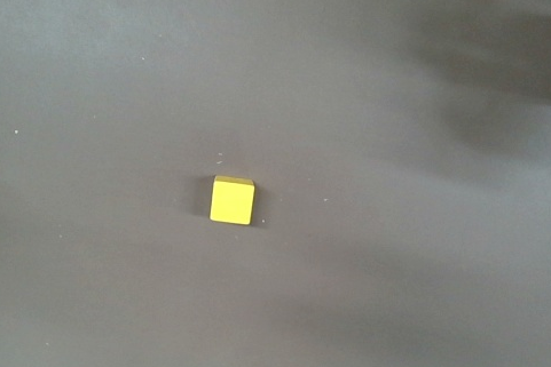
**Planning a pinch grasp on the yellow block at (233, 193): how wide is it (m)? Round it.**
0.05 m

